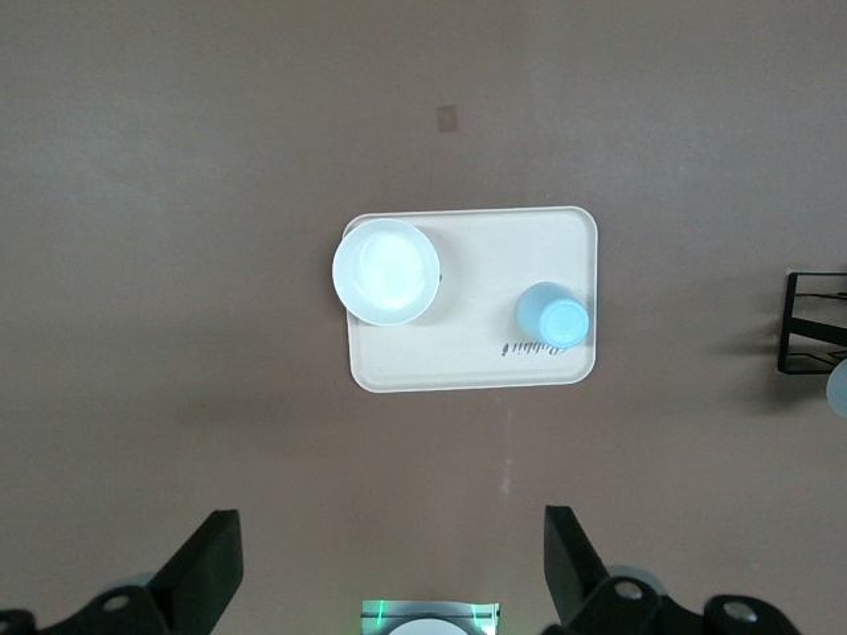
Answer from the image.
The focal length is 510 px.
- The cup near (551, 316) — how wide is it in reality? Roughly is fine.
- 7 centimeters
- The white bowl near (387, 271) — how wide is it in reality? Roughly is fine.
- 12 centimeters
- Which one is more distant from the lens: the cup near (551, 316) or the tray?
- The tray
